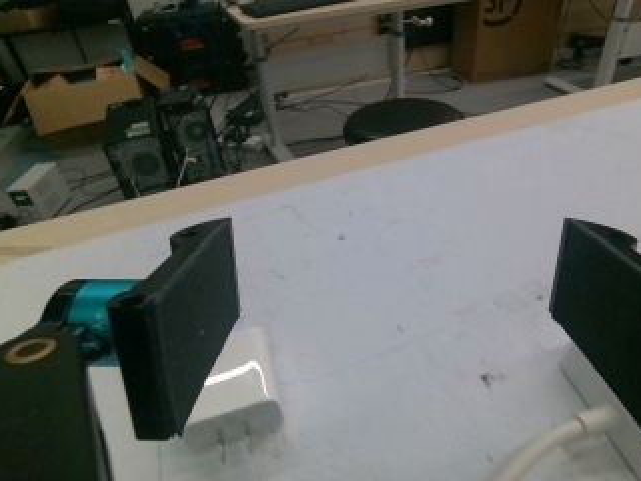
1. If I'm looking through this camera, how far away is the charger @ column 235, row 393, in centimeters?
Around 22.1 centimeters.
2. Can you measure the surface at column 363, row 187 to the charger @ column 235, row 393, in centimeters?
Around 23.3 centimeters.
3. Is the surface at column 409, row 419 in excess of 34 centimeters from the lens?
No.
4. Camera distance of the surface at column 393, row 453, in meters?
Around 0.205 meters.
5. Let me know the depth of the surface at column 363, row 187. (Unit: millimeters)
Around 400 millimeters.
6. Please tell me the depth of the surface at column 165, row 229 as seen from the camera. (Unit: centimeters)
Around 37.9 centimeters.
